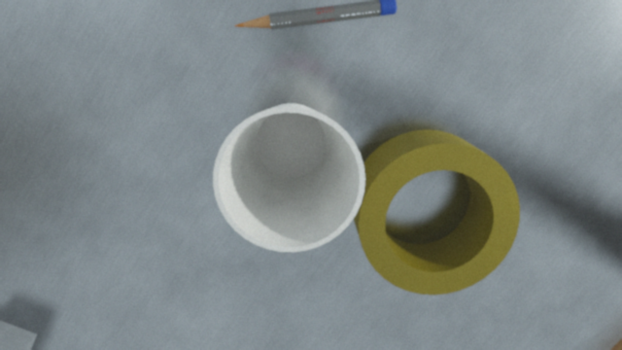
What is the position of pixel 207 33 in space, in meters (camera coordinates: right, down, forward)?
(-0.073, -0.100, 0.342)

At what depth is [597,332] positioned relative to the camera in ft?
1.38

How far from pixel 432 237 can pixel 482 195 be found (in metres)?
0.06

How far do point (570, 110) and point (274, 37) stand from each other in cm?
22.8

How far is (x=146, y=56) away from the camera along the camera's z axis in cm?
34.5

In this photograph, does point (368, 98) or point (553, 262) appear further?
point (553, 262)

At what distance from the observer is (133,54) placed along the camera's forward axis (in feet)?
1.13

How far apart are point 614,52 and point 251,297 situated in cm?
33.7

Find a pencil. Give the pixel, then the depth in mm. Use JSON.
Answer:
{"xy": [323, 15], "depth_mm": 331}

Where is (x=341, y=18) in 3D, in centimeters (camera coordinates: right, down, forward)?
(2.1, -10.8, 33.5)

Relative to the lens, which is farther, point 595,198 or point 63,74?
point 595,198

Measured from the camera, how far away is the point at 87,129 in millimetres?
358

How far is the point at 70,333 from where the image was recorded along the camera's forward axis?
406 mm

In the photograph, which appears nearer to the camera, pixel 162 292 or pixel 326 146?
pixel 326 146

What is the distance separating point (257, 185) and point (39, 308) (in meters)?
0.22

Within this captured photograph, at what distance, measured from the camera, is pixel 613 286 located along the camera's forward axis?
409 millimetres

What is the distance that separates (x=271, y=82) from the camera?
0.35 meters

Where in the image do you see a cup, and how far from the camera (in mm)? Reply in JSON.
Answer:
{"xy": [289, 179], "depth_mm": 365}

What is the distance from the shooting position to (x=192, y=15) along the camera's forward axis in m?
0.34
